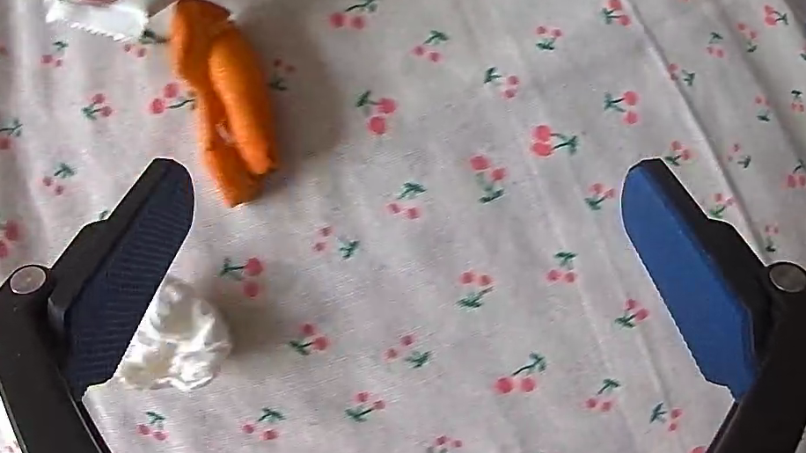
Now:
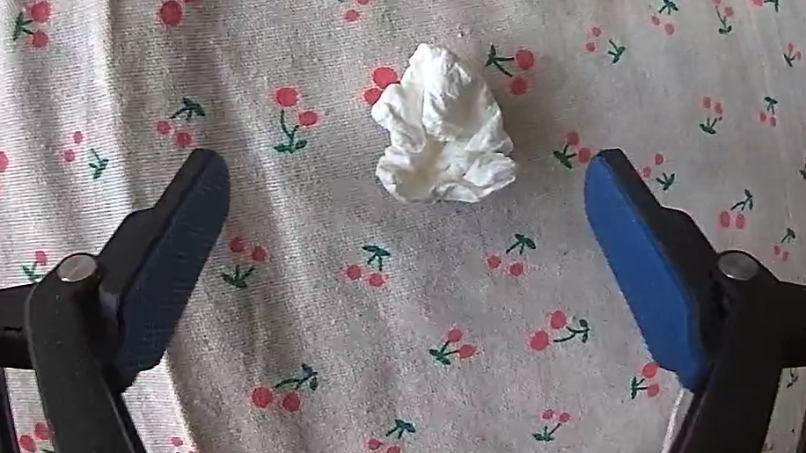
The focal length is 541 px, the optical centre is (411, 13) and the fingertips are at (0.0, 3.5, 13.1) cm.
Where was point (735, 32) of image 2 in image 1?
[507, 195]
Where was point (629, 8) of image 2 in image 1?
[363, 202]
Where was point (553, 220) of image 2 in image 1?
[295, 398]
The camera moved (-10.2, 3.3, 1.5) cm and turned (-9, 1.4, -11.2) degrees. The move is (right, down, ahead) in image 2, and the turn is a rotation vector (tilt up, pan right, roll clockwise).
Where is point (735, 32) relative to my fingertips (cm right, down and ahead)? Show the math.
In image 1: (507, 195)
Lens distortion: too large to triangulate
Depth by eye ≈ 17.6 cm
Right of the camera ≈ 12.1 cm
Down from the camera ≈ 0.7 cm
Offset = (right, down, depth) - fingertips = (12.1, 0.7, 17.6) - (0.0, 3.5, 13.1) = (12.1, -2.8, 4.5) cm
Would closing now pinch that exact spot? no
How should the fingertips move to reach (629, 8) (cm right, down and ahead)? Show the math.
In image 1: (363, 202)
Lens distortion: small
Without the rotation = (363, 202) rotated by (9, -1.4, 11.2) degrees = (325, 98)
Disparity in x = 325 - 629 = -304 px
Pixels from centre = 325 - 411 = -86 px
Depth = (focal length × move right - pixels from centre × move ahead) / disparity = (541 × (-10.2) - (-86) × 1.5) / (-304) = (-5518.2 - (-129)) / (-304) = -5389.2 / (-304) = 17.7 cm
Right of the camera ≈ 7.6 cm
Down from the camera ≈ -0.2 cm
Offset = (right, down, depth) - fingertips = (7.6, -0.2, 17.7) - (0.0, 3.5, 13.1) = (7.6, -3.7, 4.6) cm
Would closing now pinch that exact spot? no
